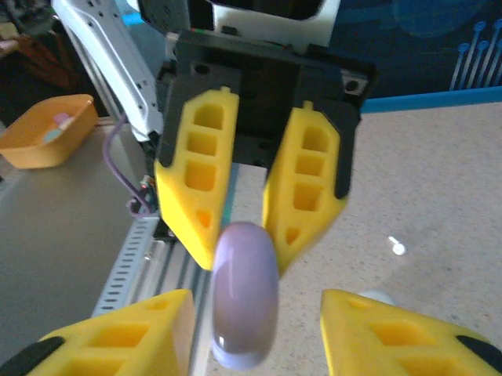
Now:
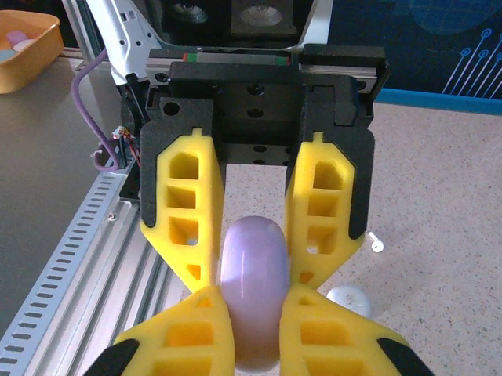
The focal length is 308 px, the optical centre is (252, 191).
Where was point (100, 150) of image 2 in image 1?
[133, 200]
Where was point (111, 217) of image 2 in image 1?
[147, 256]
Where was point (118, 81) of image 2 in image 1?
[140, 138]
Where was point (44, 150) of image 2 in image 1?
[88, 207]
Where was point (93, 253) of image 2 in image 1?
[135, 290]
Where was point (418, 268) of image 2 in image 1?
[445, 265]
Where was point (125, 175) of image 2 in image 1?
[157, 217]
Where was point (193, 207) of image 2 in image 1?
moved
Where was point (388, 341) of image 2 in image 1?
on the gripper
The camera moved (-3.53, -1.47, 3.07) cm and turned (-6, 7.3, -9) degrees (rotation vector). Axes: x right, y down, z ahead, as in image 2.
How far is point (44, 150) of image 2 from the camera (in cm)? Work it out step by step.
In image 1: (88, 207)
Lens distortion: small
Without the rotation = (88, 207) rotated by (6, -7.3, 9) degrees = (35, 143)
Disparity in x = 35 - 44 = -9 px, too small to triangulate
Depth: about 50.1 cm
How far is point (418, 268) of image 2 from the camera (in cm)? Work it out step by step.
In image 1: (445, 265)
Lens distortion: small
Without the rotation = (445, 265) rotated by (6, -7.3, 9) degrees = (381, 252)
Disparity in x = 381 - 418 = -37 px
Pixels from centre = 381 - 252 = 129 px
Depth = (focal length * move right - pixels from centre * move ahead) / disparity = (308 * (-3.53) - 129 * 3.07) / (-37) = (-1087.24 - 396.03) / (-37) = -1483.27 / (-37) = 40.1 cm
